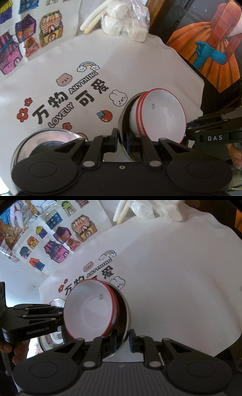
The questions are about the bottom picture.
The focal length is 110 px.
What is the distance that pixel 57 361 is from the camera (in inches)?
2.01

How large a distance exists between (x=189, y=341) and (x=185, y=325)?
0.094 feet

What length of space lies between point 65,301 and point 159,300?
161 millimetres

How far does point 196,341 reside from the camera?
5.99 inches

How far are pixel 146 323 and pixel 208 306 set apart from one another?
123 millimetres

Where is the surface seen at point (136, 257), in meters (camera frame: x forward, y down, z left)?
(0.262, -0.118, -0.035)

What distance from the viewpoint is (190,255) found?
0.21 m

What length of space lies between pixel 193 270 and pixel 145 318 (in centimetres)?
14.5

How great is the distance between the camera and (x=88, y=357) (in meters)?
0.06

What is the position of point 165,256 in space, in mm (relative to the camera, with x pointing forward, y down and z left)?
(231, -111, -99)

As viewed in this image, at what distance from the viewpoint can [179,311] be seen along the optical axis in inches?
7.18

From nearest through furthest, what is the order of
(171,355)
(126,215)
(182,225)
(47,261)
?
1. (171,355)
2. (182,225)
3. (126,215)
4. (47,261)

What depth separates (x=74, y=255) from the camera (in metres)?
0.38

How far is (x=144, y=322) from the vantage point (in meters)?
0.20

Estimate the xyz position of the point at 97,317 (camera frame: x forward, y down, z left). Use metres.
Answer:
(0.146, 0.017, 0.033)

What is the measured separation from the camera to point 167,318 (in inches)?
7.35

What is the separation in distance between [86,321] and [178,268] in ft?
0.67

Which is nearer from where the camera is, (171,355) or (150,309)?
(171,355)

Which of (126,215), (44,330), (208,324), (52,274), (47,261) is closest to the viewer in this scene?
(44,330)

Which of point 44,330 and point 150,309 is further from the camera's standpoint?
point 150,309

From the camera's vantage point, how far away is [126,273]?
0.26 m

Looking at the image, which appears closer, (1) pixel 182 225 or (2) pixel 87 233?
(1) pixel 182 225

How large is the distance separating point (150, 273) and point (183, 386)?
224mm
